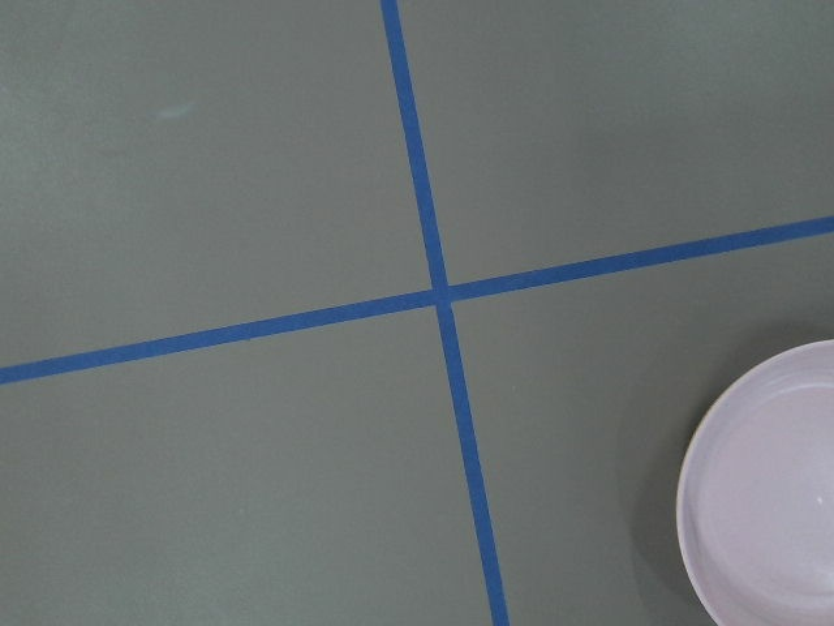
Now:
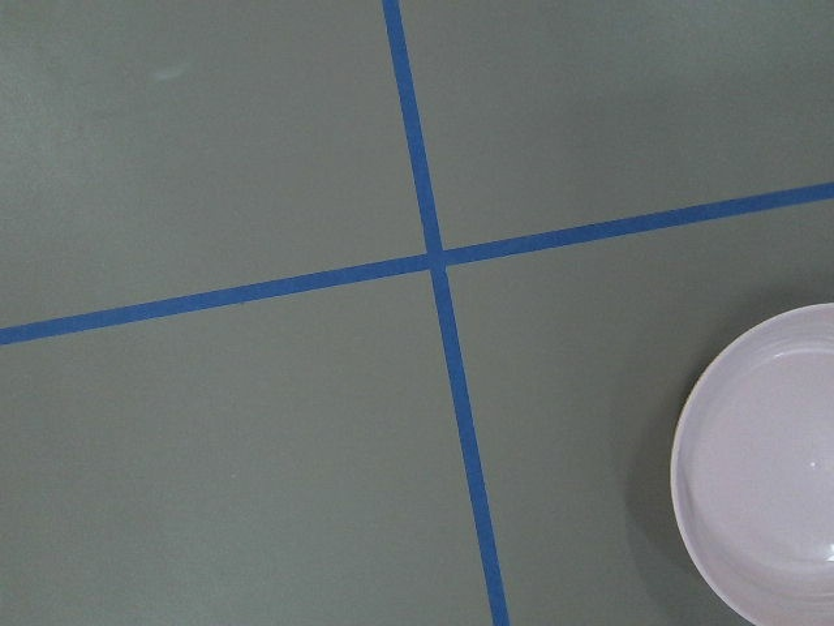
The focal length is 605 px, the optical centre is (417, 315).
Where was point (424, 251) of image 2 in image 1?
[429, 286]
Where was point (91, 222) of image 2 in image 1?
[99, 260]
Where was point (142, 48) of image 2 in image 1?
[147, 86]
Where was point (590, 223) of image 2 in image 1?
[596, 258]
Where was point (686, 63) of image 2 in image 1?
[692, 95]
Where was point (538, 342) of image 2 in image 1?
[544, 377]
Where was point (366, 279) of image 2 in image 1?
[372, 315]
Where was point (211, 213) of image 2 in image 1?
[218, 250]
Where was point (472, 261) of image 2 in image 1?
[478, 296]
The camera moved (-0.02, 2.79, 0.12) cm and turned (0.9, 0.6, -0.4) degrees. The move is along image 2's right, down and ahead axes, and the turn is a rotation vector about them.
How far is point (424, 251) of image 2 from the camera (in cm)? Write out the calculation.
In image 1: (429, 286)
Lens distortion: small
Without the rotation = (429, 286) rotated by (-0.9, -0.6, 0.4) degrees = (423, 296)
Disparity in y = 296 - 251 = 45 px
Pixels from centre = 296 - 315 = -19 px
Depth = (focal length * move down - pixels from centre * move ahead) / disparity = (605 * 2.79 - (-19) * 0.12) / 45 = (1687.95 - (-2.28)) / 45 = 1690.23 / 45 = 37.6 cm
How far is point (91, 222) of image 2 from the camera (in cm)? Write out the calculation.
In image 1: (99, 260)
Lens distortion: small
Without the rotation = (99, 260) rotated by (-0.9, -0.6, 0.4) degrees = (92, 267)
Disparity in y = 267 - 222 = 45 px
Pixels from centre = 267 - 315 = -48 px
Depth = (focal length * move down - pixels from centre * move ahead) / disparity = (605 * 2.79 - (-48) * 0.12) / 45 = (1687.95 - (-5.76)) / 45 = 1693.71 / 45 = 37.6 cm
